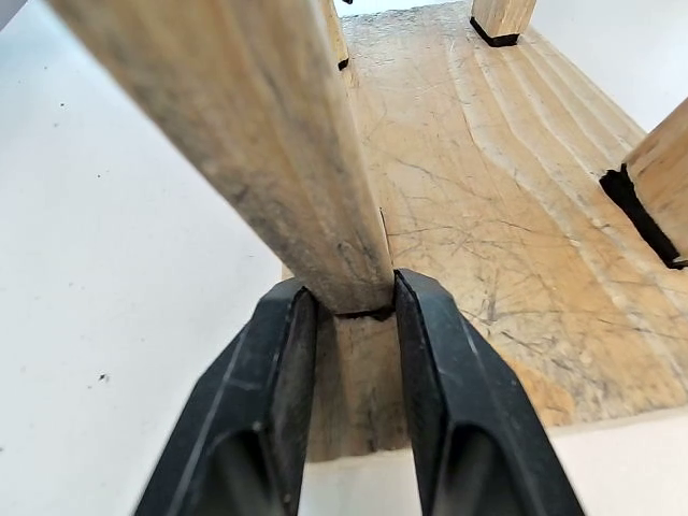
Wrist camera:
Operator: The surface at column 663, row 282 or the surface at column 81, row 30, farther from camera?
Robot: The surface at column 663, row 282.
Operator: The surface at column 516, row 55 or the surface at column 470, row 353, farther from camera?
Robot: The surface at column 516, row 55.
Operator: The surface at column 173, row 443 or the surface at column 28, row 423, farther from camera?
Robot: The surface at column 28, row 423.
